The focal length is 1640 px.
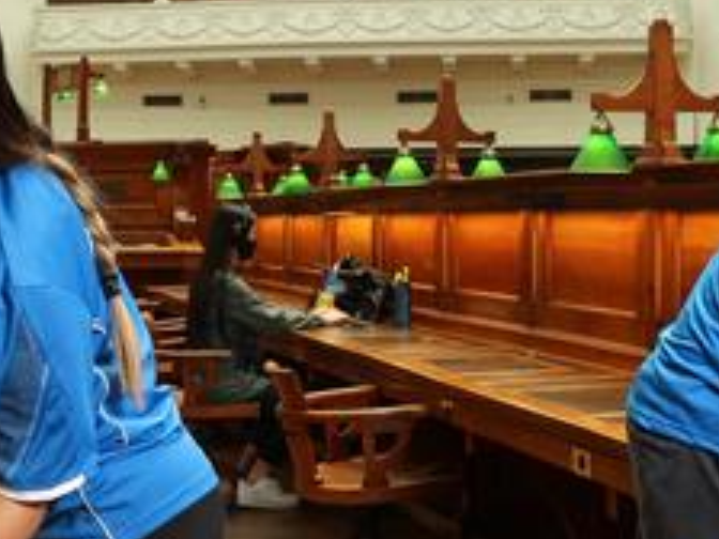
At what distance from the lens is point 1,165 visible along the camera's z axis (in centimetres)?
156

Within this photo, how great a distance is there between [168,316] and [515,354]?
5772mm

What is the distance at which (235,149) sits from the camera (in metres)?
21.3

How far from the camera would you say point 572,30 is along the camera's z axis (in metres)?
20.7

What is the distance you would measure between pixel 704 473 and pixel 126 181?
1489 centimetres

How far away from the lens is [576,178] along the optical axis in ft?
17.8

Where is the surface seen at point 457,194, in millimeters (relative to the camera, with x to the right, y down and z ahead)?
(384, -296, 6611)

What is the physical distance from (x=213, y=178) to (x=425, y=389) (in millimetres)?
11734

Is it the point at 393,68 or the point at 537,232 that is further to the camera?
the point at 393,68

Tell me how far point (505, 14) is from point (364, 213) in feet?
42.9

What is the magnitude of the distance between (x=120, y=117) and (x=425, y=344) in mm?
16133

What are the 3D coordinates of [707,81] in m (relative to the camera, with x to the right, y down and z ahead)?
(4.27, -2.30, 20.92)

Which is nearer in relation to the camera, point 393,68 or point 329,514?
point 329,514

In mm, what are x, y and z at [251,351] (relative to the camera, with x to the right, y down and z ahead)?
(-466, 354, 7084)

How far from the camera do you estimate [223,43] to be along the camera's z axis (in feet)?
68.9

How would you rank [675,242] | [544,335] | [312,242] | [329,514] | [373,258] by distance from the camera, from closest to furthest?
[675,242], [544,335], [329,514], [373,258], [312,242]

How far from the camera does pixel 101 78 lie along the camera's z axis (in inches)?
790

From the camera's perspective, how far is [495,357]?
5.61 metres

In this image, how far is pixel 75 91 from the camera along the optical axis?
763 inches

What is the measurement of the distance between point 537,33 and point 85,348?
772 inches

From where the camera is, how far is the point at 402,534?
633cm

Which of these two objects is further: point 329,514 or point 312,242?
point 312,242

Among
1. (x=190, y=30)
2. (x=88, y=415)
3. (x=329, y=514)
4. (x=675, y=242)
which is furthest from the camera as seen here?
(x=190, y=30)
